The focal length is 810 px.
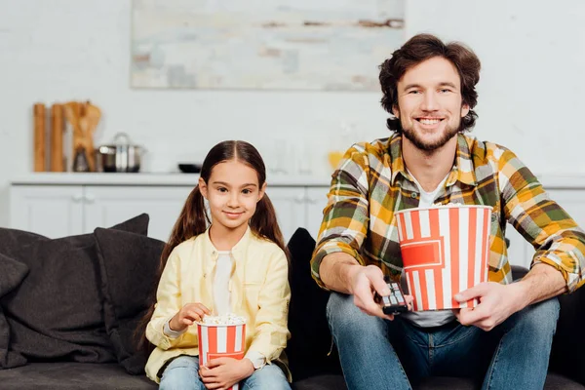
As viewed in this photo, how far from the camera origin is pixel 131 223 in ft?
7.91

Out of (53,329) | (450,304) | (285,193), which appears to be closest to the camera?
(450,304)

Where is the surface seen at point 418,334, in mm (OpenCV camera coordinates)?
(292, 324, 1868)

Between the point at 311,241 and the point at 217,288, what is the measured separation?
1.08ft

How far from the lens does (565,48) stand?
4691 mm

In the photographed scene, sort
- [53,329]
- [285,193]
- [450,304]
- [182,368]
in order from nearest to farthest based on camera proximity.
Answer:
[450,304] → [182,368] → [53,329] → [285,193]

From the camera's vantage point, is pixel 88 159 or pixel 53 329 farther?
pixel 88 159

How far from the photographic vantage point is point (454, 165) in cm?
203

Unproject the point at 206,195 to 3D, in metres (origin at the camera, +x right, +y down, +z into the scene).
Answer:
(-0.23, 0.00, 2.16)

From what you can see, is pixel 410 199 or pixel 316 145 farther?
pixel 316 145

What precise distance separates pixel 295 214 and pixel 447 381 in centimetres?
225

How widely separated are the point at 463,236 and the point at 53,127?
3465 mm

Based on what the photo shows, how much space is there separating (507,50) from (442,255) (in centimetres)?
354

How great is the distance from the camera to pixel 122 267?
225cm

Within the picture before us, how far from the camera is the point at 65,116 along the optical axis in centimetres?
451

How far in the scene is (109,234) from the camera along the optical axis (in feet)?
7.51

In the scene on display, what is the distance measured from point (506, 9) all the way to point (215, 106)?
1.77m

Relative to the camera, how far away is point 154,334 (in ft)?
6.44

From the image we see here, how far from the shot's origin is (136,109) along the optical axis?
4.61 m

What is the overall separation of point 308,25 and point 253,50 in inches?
13.8

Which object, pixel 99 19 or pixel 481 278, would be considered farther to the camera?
pixel 99 19

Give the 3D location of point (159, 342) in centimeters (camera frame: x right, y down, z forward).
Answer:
(-32, 36, 196)

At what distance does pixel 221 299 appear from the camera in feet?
6.73
